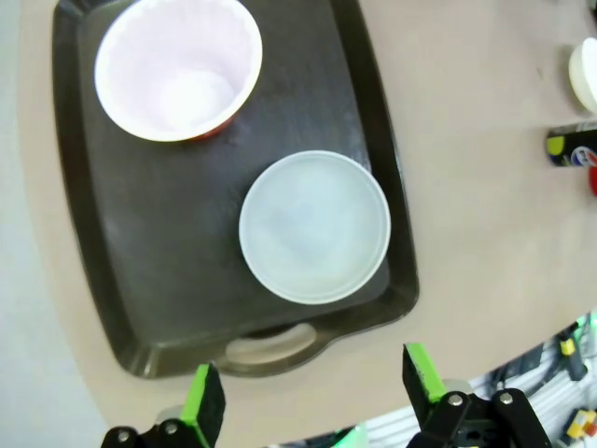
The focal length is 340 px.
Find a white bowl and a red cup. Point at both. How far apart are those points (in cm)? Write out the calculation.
White bowl: at (314, 227), depth ≈ 27.8 cm
Red cup: at (178, 70), depth ≈ 24.0 cm
Gap in the image plane ≈ 16.7 cm
Depth gap = 27.8 - 24.0 = 3.8 cm
Distance = √(gap in the image plane² + depth gap²) = √(16.7² + 3.8²) = 17.1 cm
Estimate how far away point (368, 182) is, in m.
0.241
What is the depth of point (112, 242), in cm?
27.2
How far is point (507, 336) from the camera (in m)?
0.356
